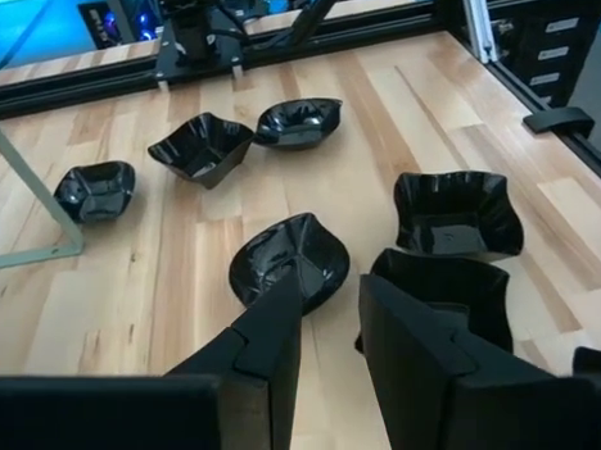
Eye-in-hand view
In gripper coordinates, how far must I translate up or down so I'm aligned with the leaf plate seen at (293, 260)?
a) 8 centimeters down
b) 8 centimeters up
a) 8 centimeters down
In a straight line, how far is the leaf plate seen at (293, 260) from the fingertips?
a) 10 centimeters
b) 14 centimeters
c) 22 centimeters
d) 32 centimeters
c) 22 centimeters
